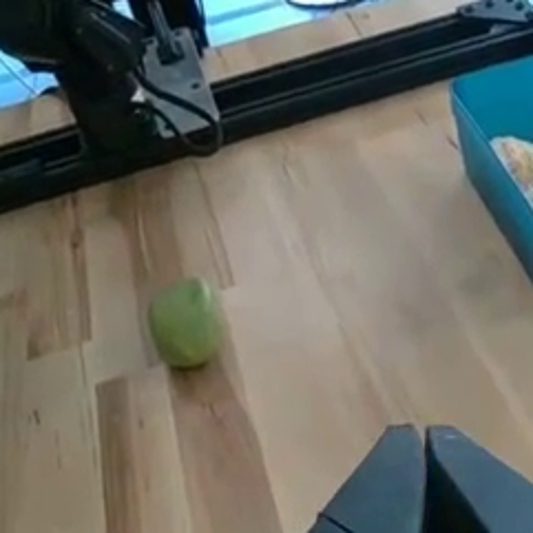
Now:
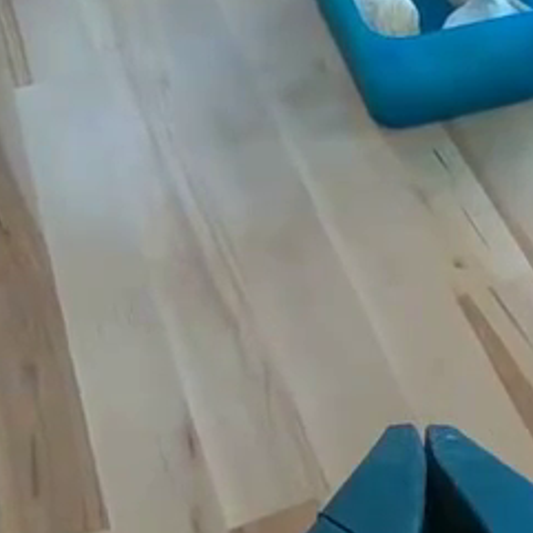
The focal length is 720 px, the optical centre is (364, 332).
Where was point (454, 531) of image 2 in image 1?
on the gripper
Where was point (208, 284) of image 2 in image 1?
hidden
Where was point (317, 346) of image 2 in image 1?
hidden
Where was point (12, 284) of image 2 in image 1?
[228, 471]
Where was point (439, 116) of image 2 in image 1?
out of view
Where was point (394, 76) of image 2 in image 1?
out of view
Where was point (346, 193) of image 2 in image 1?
[527, 375]
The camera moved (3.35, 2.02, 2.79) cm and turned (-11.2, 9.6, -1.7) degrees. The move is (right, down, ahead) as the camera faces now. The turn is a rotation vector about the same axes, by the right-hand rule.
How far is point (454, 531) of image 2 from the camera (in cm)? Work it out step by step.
Same point in image 1: it moves with the camera, so can't triangulate
Depth by eye ~ 8.1 cm
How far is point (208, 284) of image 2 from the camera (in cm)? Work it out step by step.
Same point in image 1: hidden, so can't triangulate
Depth by eye ~ 34.9 cm
